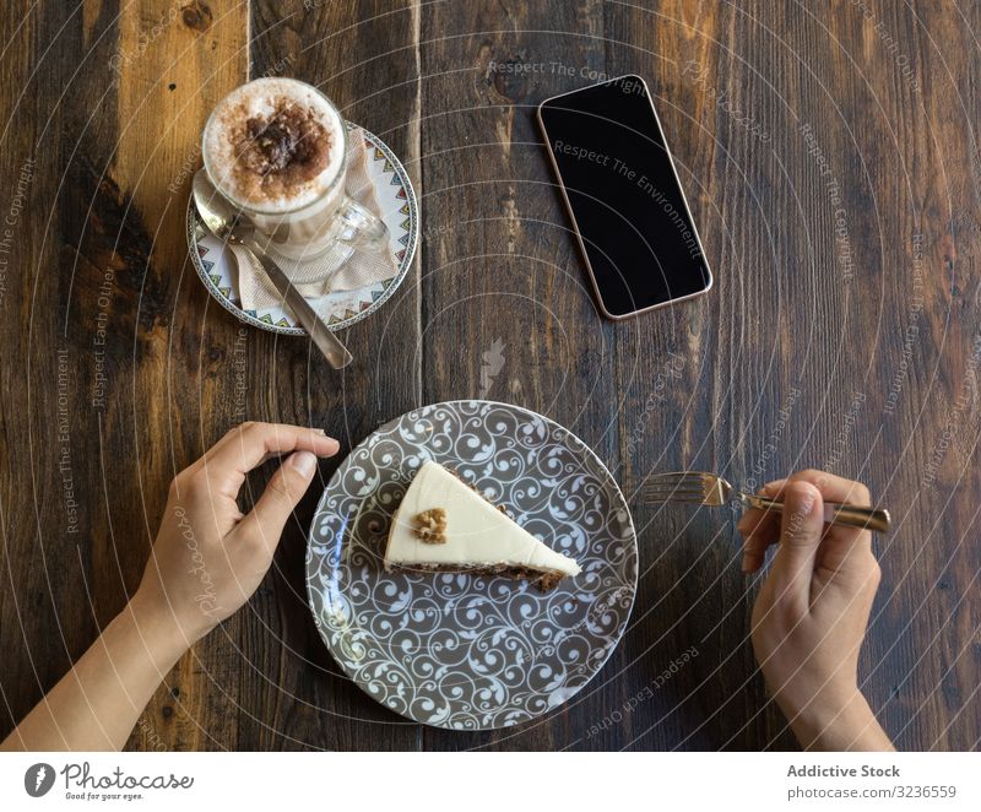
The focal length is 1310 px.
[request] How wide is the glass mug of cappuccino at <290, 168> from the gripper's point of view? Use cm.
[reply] 7.6 cm
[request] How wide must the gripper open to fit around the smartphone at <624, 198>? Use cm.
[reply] 7.0 cm
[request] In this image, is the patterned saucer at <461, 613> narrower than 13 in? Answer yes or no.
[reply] Yes
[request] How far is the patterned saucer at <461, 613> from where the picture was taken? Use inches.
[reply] 30.6 in
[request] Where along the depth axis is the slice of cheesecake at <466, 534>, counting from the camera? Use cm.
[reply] 76.8 cm
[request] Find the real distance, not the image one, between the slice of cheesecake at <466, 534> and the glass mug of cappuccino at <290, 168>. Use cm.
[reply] 23.1 cm
